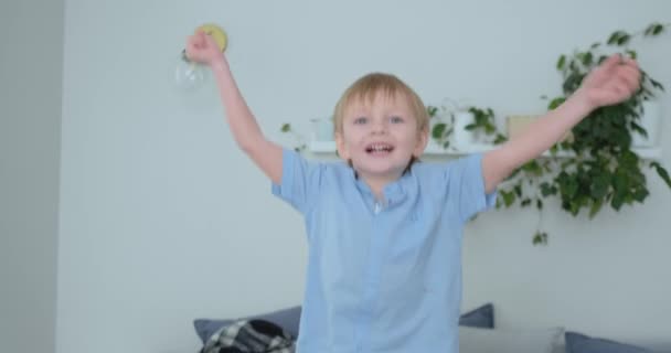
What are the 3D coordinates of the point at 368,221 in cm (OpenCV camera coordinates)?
(6, 8, 114)

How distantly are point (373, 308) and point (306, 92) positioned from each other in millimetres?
1461

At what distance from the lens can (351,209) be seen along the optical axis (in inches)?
45.4

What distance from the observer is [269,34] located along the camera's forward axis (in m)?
2.45

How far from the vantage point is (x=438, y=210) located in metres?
1.16

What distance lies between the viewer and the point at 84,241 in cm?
245

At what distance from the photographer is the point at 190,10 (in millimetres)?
2465

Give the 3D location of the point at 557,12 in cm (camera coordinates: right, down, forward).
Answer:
(84, -62, 239)

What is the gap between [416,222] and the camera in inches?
45.1

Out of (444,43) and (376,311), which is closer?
(376,311)

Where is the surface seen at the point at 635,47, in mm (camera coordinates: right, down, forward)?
(1124, -482, 2365)

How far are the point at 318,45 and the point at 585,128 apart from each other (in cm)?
102

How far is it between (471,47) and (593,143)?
0.57m

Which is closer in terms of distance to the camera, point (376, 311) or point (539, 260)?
point (376, 311)

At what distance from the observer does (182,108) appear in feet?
8.04

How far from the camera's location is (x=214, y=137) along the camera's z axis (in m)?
2.44

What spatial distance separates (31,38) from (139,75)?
1.30ft

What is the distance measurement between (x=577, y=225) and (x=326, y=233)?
5.03 ft

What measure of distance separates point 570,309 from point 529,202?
44cm

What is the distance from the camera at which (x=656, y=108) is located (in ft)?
7.25

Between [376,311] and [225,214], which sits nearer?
[376,311]
